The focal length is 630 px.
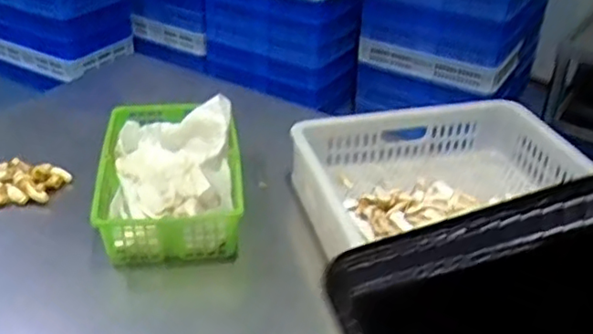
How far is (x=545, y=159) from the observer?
3.436ft

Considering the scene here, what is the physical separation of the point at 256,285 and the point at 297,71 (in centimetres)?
207.0

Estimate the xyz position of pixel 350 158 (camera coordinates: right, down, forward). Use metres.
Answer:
(0.093, -0.015, 1.069)

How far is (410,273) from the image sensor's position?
1.109ft

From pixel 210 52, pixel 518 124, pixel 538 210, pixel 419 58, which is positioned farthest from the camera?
pixel 210 52

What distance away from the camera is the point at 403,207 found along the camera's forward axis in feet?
3.15

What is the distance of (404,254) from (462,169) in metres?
0.83

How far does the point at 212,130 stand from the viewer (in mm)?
1059

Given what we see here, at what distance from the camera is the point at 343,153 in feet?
3.48

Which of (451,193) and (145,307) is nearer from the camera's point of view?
(145,307)

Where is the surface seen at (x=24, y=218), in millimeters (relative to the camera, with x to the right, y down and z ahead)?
(-408, 77, 938)

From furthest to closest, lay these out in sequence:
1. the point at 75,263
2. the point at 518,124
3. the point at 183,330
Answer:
the point at 518,124
the point at 75,263
the point at 183,330

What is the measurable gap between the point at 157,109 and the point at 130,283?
14.68 inches

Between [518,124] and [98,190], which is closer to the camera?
[98,190]

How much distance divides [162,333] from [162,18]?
2324 mm

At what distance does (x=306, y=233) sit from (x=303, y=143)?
5.30 inches

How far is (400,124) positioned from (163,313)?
521 millimetres

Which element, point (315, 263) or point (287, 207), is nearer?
point (315, 263)

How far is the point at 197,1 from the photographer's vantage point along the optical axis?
2.75 meters

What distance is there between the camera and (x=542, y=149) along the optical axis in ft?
3.44

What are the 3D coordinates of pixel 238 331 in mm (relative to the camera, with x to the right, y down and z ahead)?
(-71, 202, 769)

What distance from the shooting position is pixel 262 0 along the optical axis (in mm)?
2606

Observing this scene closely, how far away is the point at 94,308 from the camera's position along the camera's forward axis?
2.521ft
